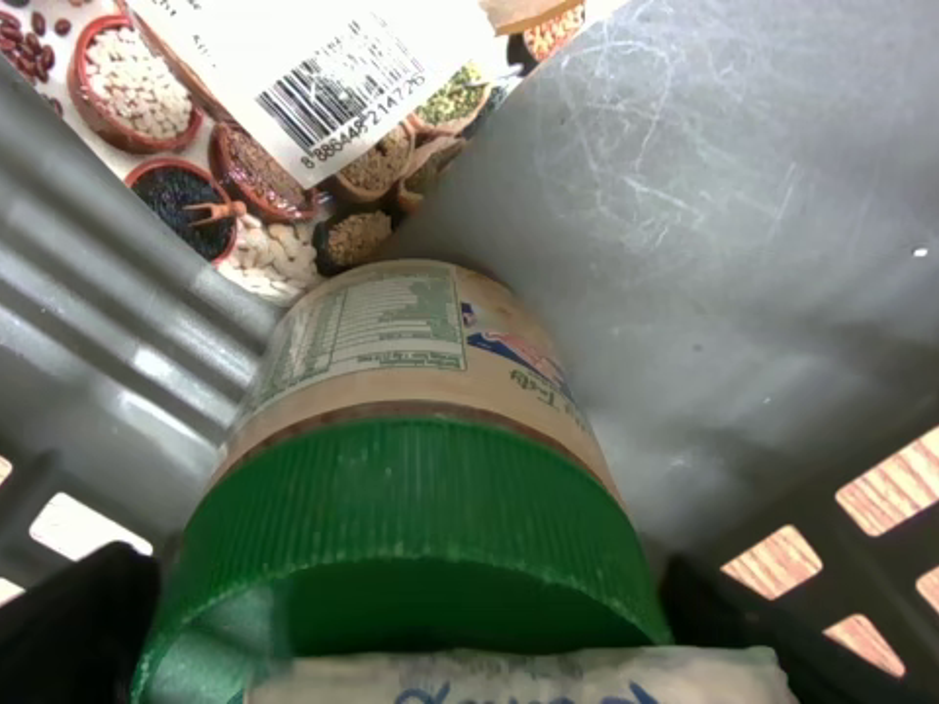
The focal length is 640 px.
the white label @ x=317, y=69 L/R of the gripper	left
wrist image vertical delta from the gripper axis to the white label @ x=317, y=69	up by 69 mm
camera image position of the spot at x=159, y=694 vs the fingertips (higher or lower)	lower
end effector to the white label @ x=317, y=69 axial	30 mm
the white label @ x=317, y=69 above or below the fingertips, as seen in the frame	above
